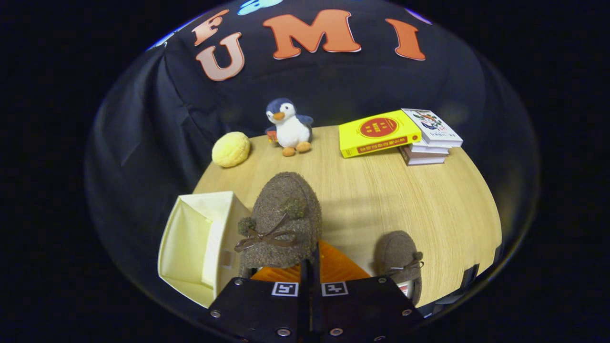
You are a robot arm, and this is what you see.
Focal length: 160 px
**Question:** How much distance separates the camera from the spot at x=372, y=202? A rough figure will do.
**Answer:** 37 cm.

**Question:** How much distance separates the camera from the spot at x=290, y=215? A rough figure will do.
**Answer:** 13 cm.

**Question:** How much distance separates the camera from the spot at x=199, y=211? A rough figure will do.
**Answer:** 32 cm.

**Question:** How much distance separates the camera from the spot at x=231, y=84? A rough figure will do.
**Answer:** 60 cm.

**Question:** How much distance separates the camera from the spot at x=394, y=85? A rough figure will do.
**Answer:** 48 cm.

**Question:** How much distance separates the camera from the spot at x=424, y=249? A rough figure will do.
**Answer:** 25 cm.

